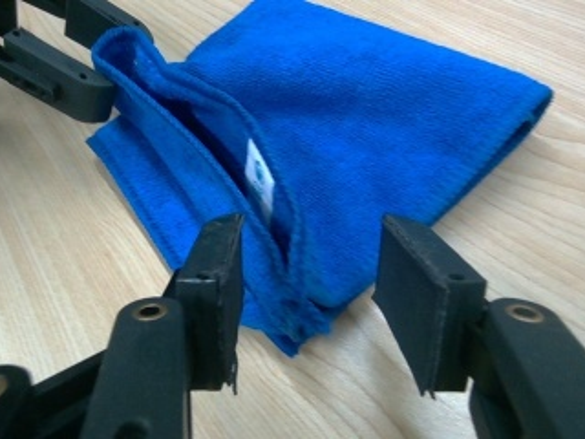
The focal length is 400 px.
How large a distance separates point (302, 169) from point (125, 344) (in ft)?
0.36

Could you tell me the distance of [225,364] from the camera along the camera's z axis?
0.07m

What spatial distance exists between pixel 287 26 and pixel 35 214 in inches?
5.94

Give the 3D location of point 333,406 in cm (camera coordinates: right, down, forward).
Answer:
(1.3, 5.8, 12.3)

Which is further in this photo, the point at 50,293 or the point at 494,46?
the point at 494,46

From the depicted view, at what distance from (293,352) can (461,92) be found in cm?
11.0

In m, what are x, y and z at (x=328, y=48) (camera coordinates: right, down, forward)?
(0.015, -0.071, 0.166)

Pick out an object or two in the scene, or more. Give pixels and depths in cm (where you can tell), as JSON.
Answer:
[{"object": "white label", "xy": [258, 172]}, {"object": "blue cloth", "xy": [366, 101], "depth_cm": 15.8}]

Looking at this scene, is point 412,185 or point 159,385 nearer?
point 159,385

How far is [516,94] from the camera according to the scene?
0.14 metres

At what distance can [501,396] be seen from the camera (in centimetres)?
6.2

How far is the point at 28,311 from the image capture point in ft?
0.52

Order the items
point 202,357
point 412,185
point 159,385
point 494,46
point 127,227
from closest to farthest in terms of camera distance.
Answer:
point 159,385 → point 202,357 → point 412,185 → point 127,227 → point 494,46

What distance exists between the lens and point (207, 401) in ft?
0.42

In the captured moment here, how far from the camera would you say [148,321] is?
0.211 feet

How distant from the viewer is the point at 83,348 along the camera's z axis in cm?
14.6

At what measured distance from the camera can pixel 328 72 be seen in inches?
6.35

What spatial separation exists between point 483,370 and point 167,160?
136mm
